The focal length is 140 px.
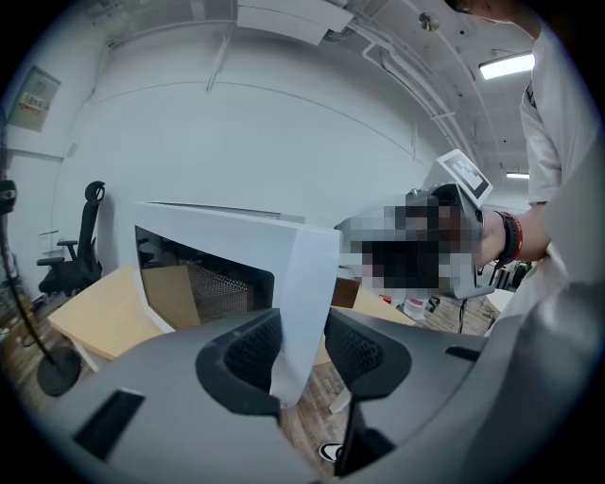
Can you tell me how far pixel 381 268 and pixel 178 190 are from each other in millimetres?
1470

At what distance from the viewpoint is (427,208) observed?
11.4cm

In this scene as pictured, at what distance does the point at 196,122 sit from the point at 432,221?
1.65 metres

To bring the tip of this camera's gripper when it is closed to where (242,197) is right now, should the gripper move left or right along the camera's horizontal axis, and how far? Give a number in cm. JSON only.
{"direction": "left", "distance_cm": 50.5}

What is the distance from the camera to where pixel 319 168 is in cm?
130.4

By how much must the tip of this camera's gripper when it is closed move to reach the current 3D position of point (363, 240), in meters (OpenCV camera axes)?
(0.055, -0.052, 0.026)

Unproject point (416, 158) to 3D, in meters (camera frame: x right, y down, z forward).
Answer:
(1.820, -1.269, 1.708)

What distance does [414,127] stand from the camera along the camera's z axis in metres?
1.62

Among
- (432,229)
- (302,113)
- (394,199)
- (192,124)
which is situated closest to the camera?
(432,229)

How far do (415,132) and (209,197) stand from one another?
3009mm

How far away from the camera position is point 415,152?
66.24 inches

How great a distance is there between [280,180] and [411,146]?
2.15 meters

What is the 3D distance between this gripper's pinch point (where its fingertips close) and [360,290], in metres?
0.57

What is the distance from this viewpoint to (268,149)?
113.2cm

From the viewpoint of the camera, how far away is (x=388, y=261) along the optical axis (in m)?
0.16

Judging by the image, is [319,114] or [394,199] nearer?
[319,114]

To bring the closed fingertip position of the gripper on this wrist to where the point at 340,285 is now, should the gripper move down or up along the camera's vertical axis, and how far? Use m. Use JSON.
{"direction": "down", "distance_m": 0.096}

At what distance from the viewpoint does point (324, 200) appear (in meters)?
1.38

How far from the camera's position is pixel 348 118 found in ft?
4.22

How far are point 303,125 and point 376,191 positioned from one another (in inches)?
43.37

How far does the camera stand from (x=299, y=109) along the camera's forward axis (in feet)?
3.69

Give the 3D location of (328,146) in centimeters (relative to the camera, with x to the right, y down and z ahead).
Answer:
(28.1, -92.9, 128.6)

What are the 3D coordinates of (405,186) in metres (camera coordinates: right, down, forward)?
(1.489, -0.745, 1.709)

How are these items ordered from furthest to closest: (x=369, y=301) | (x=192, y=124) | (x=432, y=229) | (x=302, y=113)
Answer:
(x=302, y=113) > (x=192, y=124) > (x=369, y=301) > (x=432, y=229)

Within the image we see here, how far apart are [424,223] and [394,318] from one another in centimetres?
45.0

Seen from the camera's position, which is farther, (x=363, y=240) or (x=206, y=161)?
(x=206, y=161)

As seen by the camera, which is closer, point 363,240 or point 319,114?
point 363,240
